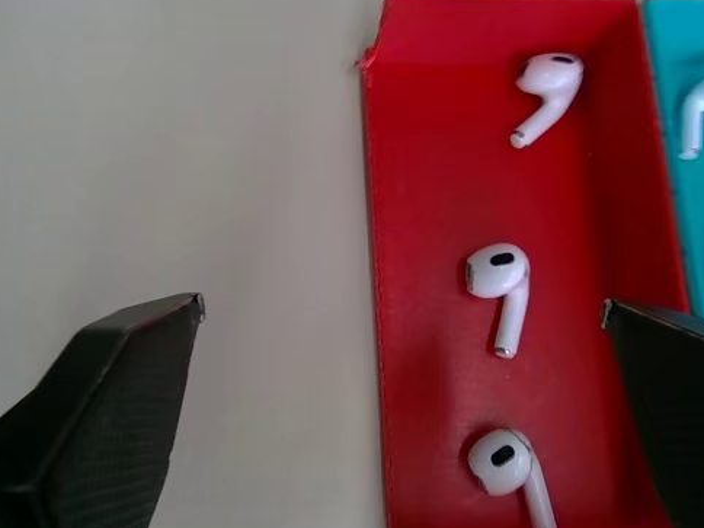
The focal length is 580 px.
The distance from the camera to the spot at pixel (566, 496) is 18 centimetres.
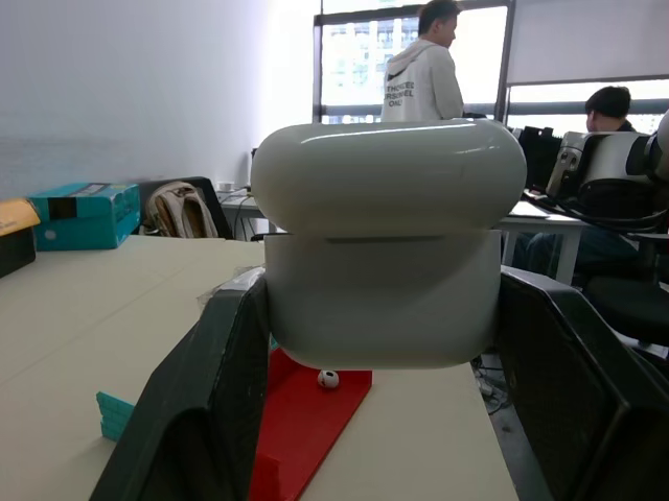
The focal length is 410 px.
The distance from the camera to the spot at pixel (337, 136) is 7 centimetres.
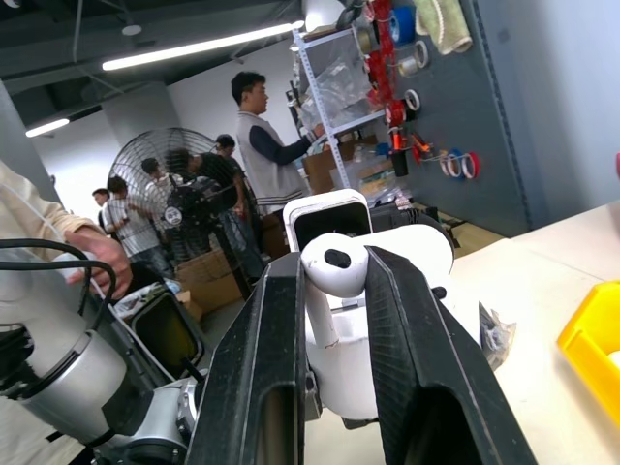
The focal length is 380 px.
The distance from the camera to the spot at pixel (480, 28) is 94 centimetres.
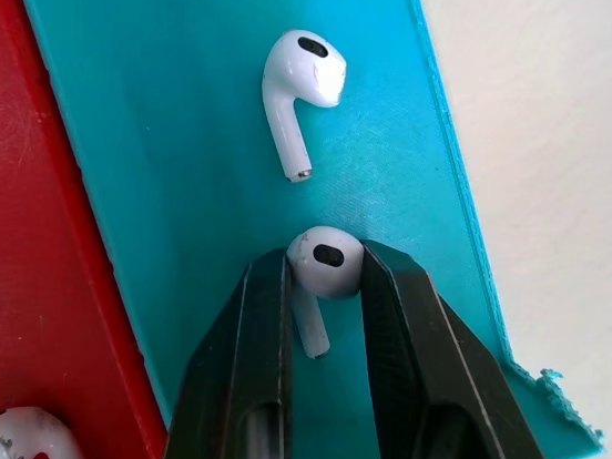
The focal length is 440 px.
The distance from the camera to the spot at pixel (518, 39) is 11 centimetres.
